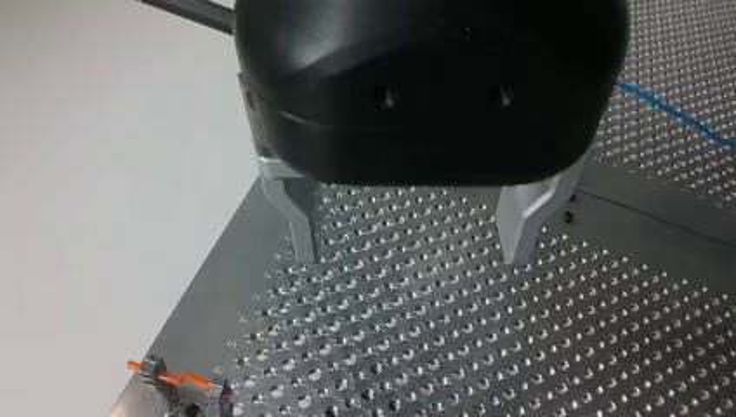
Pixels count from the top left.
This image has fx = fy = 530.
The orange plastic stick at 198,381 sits 20 centimetres from the camera.
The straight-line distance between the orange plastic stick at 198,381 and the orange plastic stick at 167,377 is 1 centimetre.
